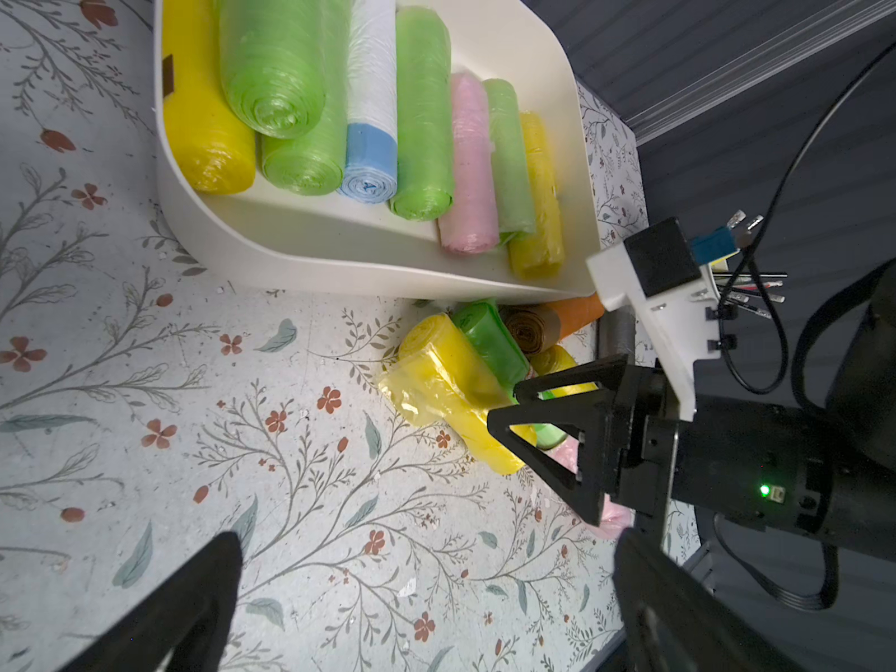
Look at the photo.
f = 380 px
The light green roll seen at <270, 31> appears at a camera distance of 16.8cm.
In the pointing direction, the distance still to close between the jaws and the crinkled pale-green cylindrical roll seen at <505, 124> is 32.6cm.
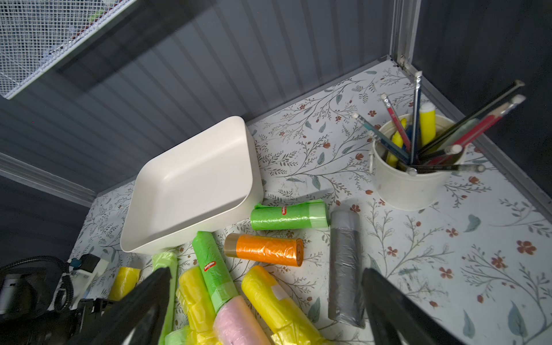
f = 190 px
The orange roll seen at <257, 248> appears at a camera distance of 34.7cm.
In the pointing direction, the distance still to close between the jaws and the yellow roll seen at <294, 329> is 8.2cm.
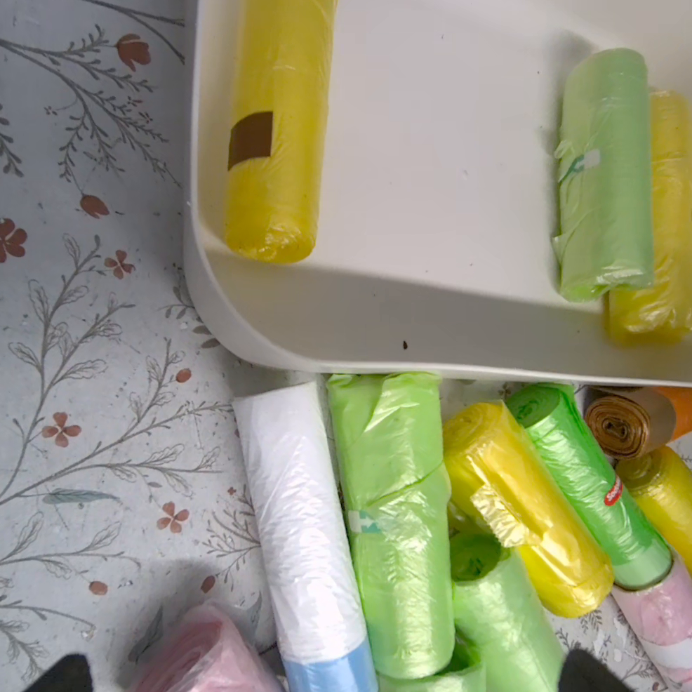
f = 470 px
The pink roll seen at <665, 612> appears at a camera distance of 30.2cm.
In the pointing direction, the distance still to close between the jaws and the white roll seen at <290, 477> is 10.9cm.
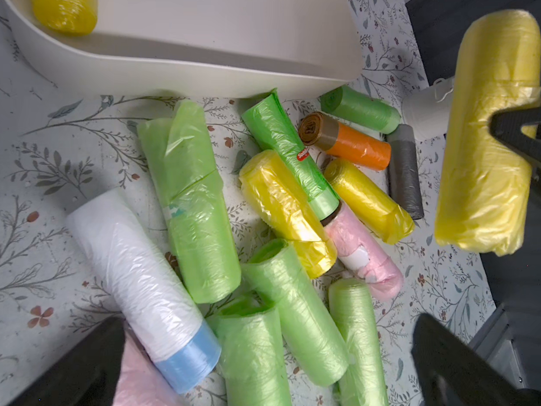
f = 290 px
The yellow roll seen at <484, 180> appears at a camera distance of 18.8cm.
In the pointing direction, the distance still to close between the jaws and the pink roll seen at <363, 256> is 19.8cm.
